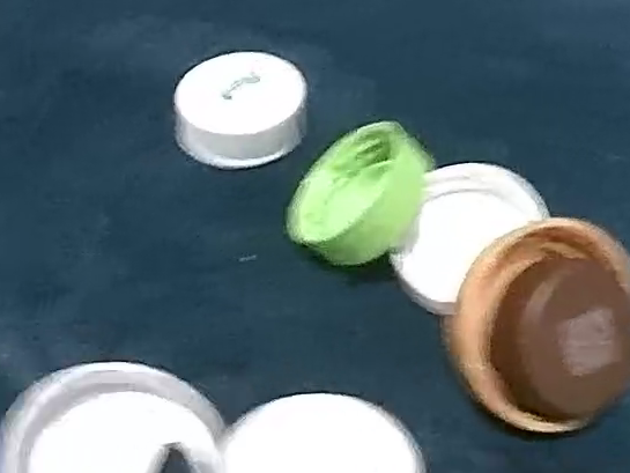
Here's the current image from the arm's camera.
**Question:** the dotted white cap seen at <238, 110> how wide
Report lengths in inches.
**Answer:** around 1.2 inches

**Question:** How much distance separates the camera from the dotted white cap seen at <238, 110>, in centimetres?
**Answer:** around 16.2 centimetres

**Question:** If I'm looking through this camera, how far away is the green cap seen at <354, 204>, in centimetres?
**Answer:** around 14.5 centimetres

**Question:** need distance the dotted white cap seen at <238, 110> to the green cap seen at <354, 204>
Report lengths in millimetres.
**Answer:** around 40 millimetres

